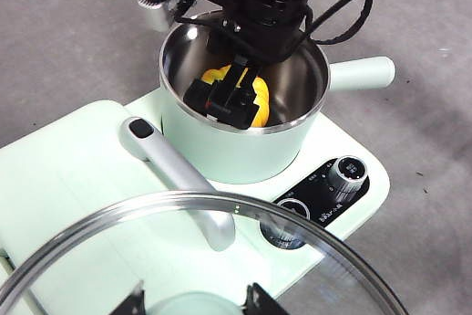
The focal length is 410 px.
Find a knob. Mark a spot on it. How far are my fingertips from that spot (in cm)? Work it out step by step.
Where the fingertips would meet: at (199, 300), depth ≈ 12.3 cm
Knob: at (348, 173), depth ≈ 40.9 cm
Ahead = object depth − fingertip depth = 40.9 − 12.3 = 28.6 cm
Right of the fingertips ≈ 14.9 cm
Down from the fingertips ≈ -5.7 cm
Straight-line distance = √(ahead² + right² + down²) = √(28.6² + 14.9² + (-5.7)²) = 32.7 cm
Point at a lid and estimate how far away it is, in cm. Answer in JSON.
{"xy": [146, 243], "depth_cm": 34.2}
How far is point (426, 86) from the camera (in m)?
0.586
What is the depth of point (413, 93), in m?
0.577
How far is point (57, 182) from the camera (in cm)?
36.6
